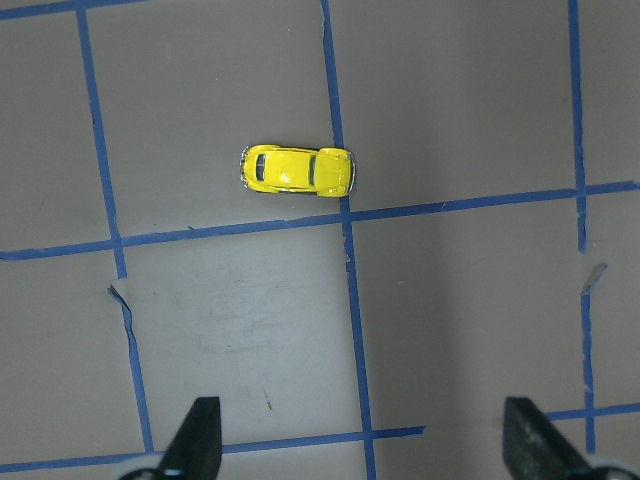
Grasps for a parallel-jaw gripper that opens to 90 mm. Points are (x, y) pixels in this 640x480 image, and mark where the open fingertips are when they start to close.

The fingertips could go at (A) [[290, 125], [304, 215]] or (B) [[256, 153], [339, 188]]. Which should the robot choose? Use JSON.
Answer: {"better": "A", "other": "slips"}

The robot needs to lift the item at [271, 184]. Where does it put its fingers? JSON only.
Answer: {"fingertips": [[296, 204], [299, 139]]}

